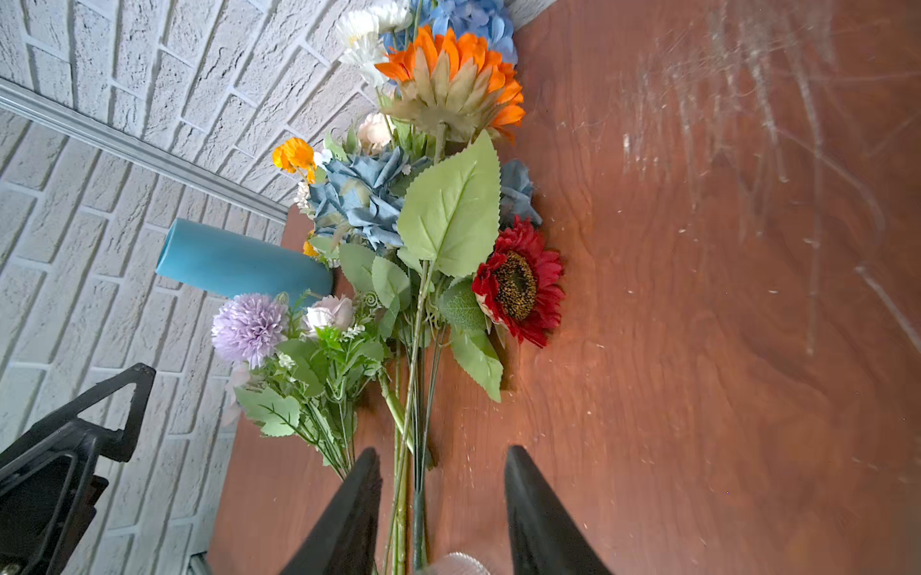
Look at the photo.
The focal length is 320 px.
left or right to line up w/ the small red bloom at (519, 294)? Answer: right
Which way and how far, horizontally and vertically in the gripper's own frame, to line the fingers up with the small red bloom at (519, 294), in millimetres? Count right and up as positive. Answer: [54, -27]
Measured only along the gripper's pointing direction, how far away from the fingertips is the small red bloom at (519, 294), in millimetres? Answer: 149
